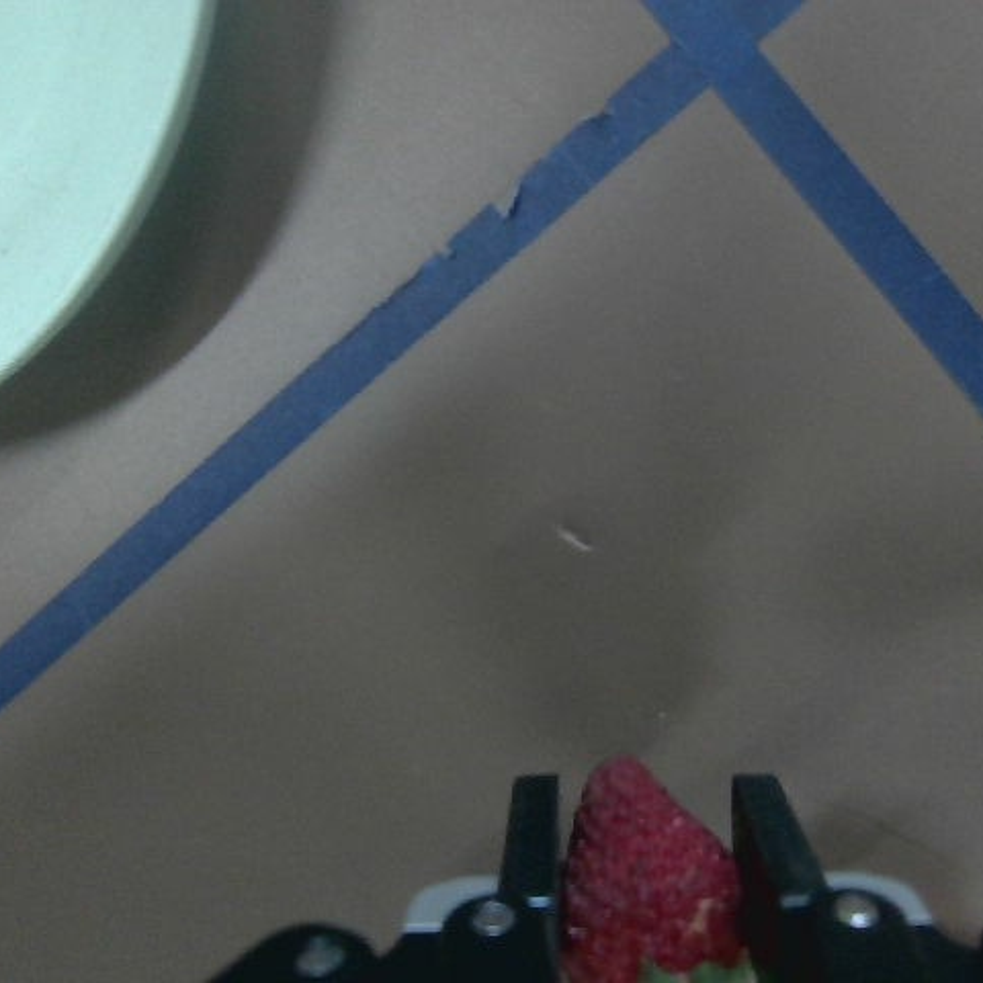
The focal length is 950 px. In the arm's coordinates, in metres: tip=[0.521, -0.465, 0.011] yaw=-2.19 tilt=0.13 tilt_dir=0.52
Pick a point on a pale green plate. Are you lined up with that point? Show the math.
Pale green plate: pixel (50, 101)
Spot straight below the gripper: (646, 837)
Offset right in the image ≈ -0.102 m
Offset up in the image ≈ 0.128 m
Image right, in the arm's axes = (cos(yaw), sin(yaw)) = (cos(-2.19), sin(-2.19)) = (-0.580, -0.814)
Image up, in the arm's axes = (-sin(yaw), cos(yaw)) = (0.814, -0.580)
Move = offset right × image right + offset up × image up = -0.102 × (-0.580, -0.814) + 0.128 × (0.814, -0.580) = (0.163, 0.009) m
Target = tip + move = (0.521, -0.465) + (0.163, 0.009) = (0.684, -0.456) m
Length of the move = √(0.163² + 0.009²) = 0.163 m
Lined up (within 0.02 m)? 0.163 ≥ 0.02, so no
